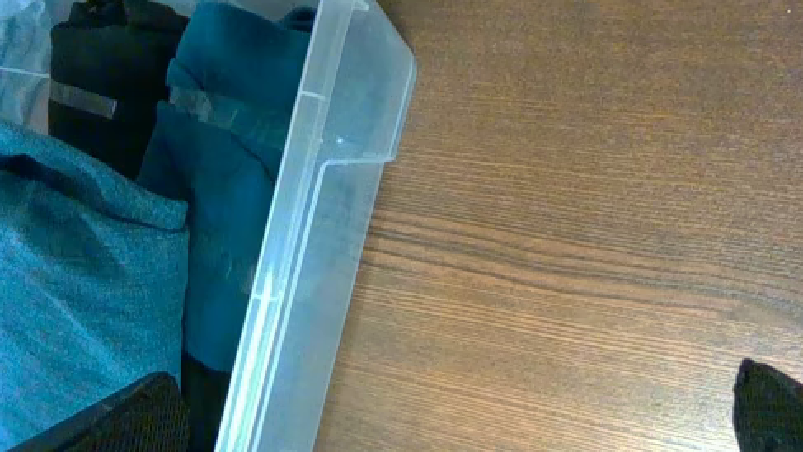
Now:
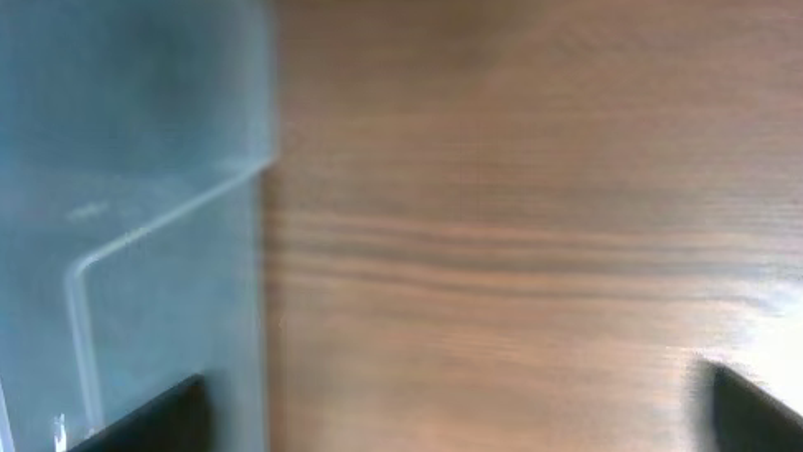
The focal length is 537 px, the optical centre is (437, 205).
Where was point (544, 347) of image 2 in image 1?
[578, 331]
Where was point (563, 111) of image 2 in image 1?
[613, 174]
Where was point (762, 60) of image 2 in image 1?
[735, 161]
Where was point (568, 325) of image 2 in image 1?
[597, 316]
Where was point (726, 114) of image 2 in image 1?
[712, 190]
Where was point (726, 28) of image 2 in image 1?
[716, 140]
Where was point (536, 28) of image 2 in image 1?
[604, 122]
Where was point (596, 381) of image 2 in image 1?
[611, 360]
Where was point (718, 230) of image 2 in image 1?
[702, 261]
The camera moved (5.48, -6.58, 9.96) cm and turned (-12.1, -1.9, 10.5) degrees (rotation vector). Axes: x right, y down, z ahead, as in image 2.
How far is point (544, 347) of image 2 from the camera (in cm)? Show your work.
Match in image 1: (578, 331)
Lens distortion: small
With the camera's turn undone = (578, 331) rotated by (12.1, 1.9, -10.5) degrees = (604, 188)
Parallax in y = 188 - 347 = -159 px
Pixels from centre = 188 - 205 = -17 px
Depth = (focal length × move down - pixels from centre × move ahead) / parallax = (537 × (-6.58) - (-17) × 9.96) / (-159) = (-3533.46 - (-169.32)) / (-159) = -3364.14 / (-159) = 21.2 cm
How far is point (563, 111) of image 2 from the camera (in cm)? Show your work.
Match in image 1: (613, 174)
Lens distortion: small
With the camera's turn undone = (613, 174) rotated by (12.1, 1.9, -10.5) degrees = (621, 21)
Parallax in y = 21 - 111 = -90 px
Pixels from centre = 21 - 205 = -184 px
Depth = (focal length × move down - pixels from centre × move ahead) / parallax = (537 × (-6.58) - (-184) × 9.96) / (-90) = (-3533.46 - (-1832.64)) / (-90) = -1700.82 / (-90) = 18.9 cm
